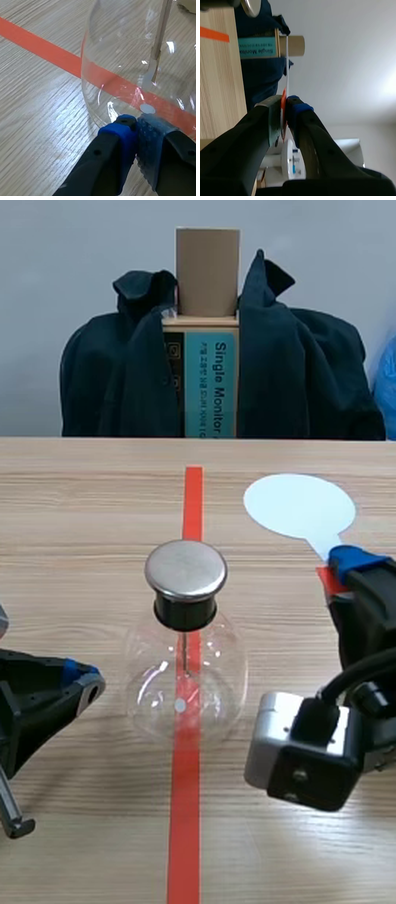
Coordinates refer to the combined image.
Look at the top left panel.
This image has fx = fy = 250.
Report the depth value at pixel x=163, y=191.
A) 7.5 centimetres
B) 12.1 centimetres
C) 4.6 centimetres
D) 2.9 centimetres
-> B
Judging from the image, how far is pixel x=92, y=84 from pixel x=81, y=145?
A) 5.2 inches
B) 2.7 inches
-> B
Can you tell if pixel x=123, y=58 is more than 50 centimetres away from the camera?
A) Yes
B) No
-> B
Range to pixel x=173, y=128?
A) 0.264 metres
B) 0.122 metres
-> B
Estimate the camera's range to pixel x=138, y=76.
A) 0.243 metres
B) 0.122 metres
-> A
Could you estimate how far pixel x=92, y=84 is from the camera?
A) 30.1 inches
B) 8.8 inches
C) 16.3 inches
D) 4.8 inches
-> B
